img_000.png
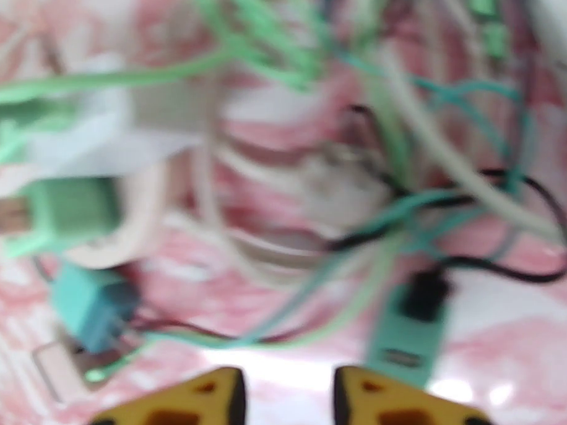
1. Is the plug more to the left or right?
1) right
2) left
2) left
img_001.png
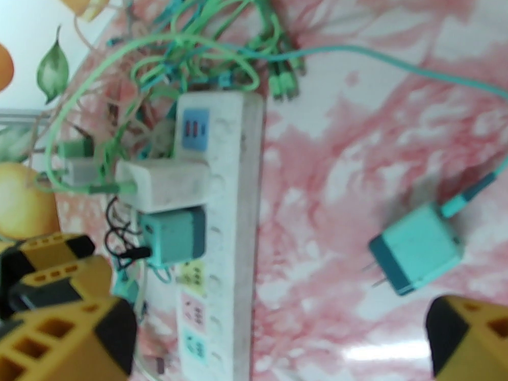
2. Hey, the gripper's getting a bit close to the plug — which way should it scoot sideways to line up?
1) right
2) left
1) right
